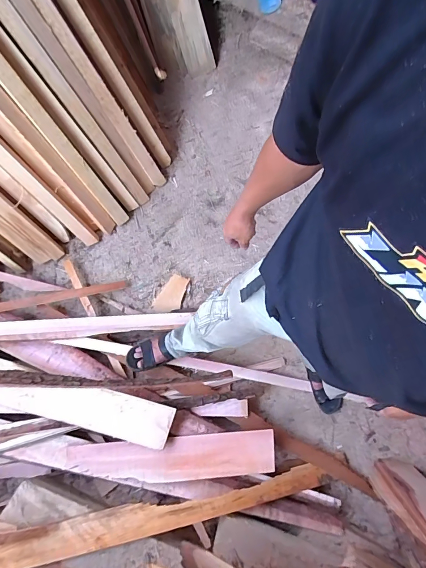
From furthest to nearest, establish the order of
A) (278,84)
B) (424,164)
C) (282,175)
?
(278,84)
(282,175)
(424,164)

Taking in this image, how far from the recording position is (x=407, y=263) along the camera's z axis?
0.233 metres

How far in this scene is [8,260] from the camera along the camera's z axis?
1.379 m

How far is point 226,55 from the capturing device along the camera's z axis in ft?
5.361

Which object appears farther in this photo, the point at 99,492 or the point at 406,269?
the point at 99,492

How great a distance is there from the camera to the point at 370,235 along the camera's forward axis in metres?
0.244

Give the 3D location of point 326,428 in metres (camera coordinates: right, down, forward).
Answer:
(0.410, 0.518, 1.283)

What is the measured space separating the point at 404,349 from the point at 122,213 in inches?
51.52

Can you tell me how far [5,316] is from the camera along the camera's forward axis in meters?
1.312

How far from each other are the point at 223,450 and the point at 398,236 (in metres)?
1.082

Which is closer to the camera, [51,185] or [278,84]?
[51,185]

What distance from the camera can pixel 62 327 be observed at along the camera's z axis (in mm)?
1244

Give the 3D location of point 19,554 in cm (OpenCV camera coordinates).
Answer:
(-52.2, 73.0, 102.8)

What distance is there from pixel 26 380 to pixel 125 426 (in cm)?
34.1

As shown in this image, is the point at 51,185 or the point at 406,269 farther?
the point at 51,185

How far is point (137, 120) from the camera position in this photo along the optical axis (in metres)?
1.340

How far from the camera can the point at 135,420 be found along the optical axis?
113.2 cm

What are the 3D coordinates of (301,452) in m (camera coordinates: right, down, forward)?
(0.311, 0.585, 1.256)

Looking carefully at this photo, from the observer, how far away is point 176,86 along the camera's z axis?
5.259 feet

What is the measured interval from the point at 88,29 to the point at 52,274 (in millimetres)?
889

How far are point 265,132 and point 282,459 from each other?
139.5cm

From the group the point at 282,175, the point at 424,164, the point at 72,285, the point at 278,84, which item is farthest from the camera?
the point at 278,84

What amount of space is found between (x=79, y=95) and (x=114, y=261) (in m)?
0.613
